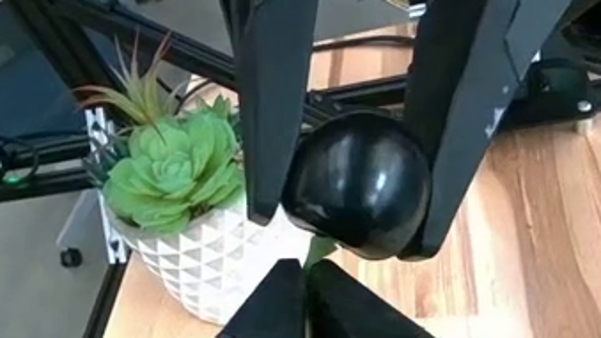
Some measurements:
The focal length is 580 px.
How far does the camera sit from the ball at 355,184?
10.3 centimetres.
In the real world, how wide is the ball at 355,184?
Roughly 2.8 centimetres.
